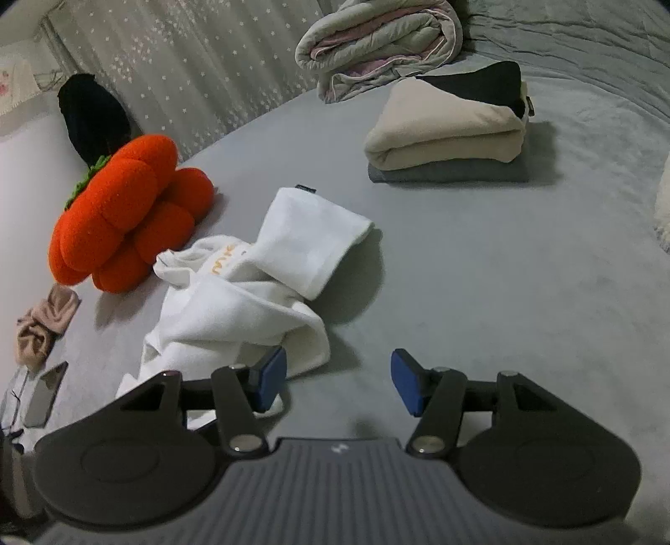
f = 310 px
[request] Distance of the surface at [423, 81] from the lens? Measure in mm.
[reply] 339 mm.
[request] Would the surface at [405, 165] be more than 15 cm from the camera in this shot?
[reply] Yes.
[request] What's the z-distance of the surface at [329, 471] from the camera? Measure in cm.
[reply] 5.0 cm.
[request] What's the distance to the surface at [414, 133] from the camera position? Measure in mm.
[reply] 286 mm.
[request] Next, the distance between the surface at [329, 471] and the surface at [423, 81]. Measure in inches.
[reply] 16.8 in.
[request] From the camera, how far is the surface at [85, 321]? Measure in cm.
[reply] 56.7 cm.
